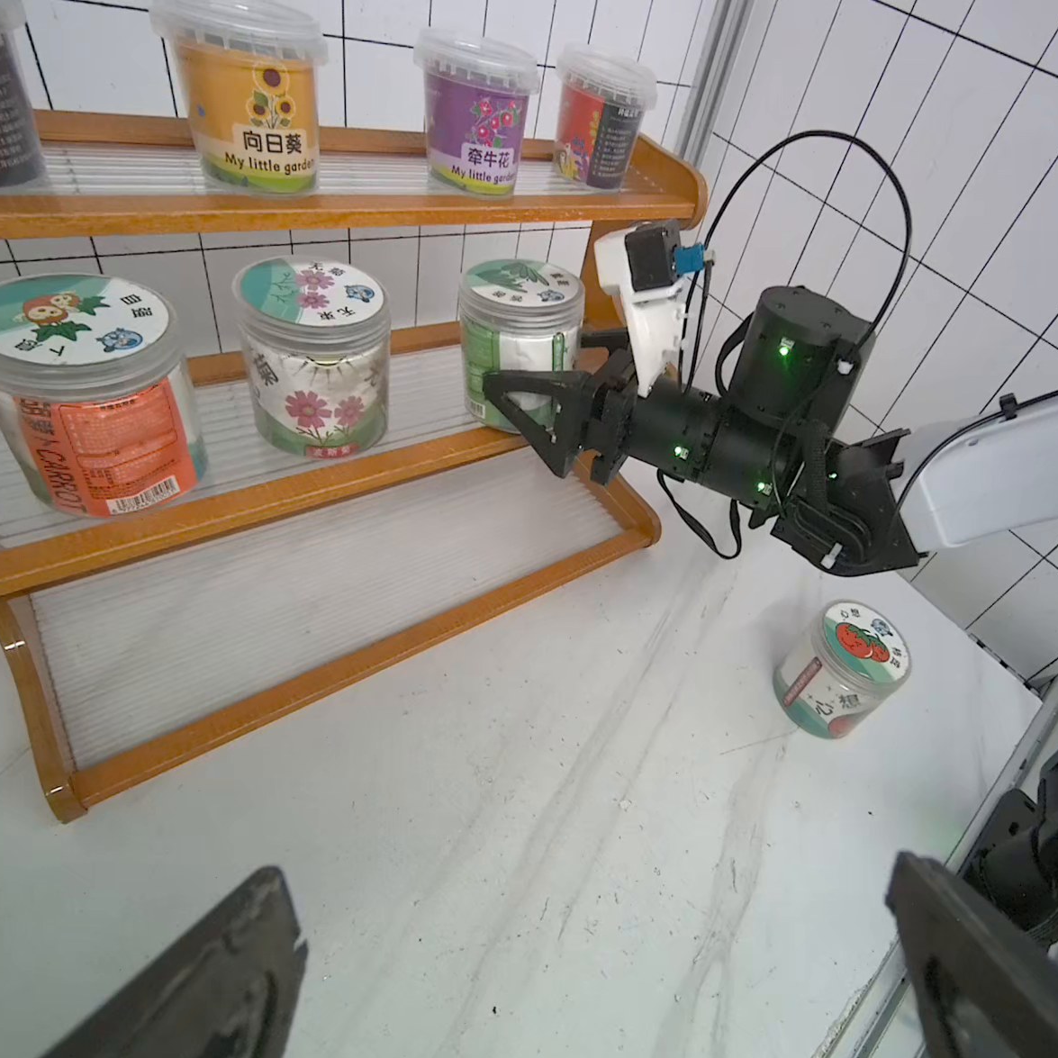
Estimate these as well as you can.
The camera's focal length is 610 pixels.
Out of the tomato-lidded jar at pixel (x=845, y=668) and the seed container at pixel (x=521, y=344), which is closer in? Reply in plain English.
The seed container sits closer.

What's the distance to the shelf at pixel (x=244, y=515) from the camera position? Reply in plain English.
Estimated at 33.2 cm.

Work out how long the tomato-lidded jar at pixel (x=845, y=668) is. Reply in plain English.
It's 11.6 cm long.

